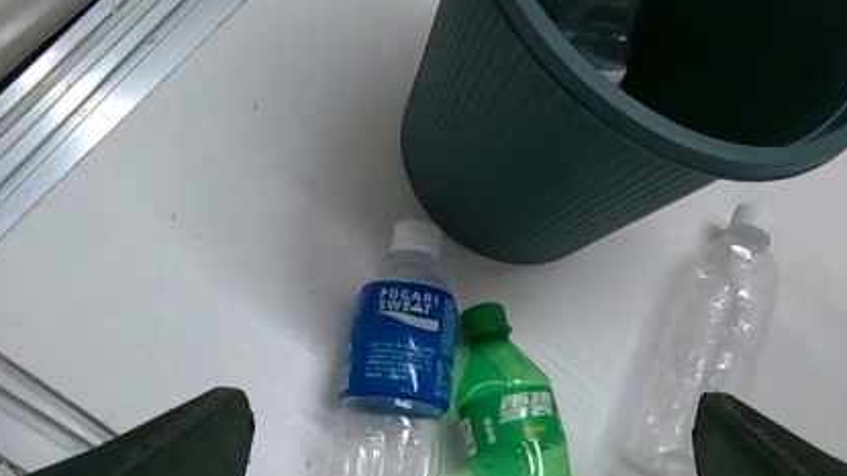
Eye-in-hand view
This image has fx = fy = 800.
[request] To line the gripper up with the blue label along the image's horizontal axis, should it move left or right?
[reply] left
[request] What lateral direction should the gripper take to approach the green bottle?
[reply] right
[request] The green bottle remains still. In the picture, must the blue label travel down or up to get to it?
[reply] down
